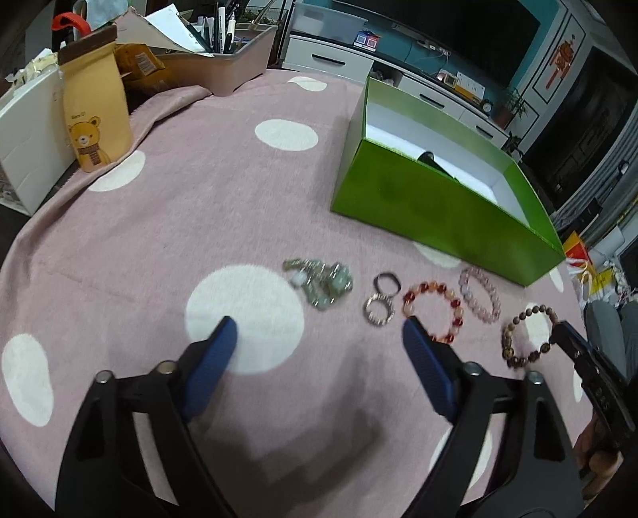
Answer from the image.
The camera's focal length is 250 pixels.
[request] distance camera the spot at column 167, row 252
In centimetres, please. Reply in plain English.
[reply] The camera is separated from the spot at column 167, row 252 by 14.3 centimetres.
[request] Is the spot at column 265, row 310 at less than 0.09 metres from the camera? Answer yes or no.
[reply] No
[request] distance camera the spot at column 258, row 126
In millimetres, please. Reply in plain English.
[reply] The distance between the lens and the spot at column 258, row 126 is 249 millimetres.
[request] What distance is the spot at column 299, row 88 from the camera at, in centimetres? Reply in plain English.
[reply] The spot at column 299, row 88 lies at roughly 34.5 centimetres from the camera.
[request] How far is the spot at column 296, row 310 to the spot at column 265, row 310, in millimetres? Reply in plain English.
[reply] The distance of the spot at column 296, row 310 from the spot at column 265, row 310 is about 20 millimetres.
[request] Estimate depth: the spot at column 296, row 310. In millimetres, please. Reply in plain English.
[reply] The range from the camera to the spot at column 296, row 310 is 148 millimetres.
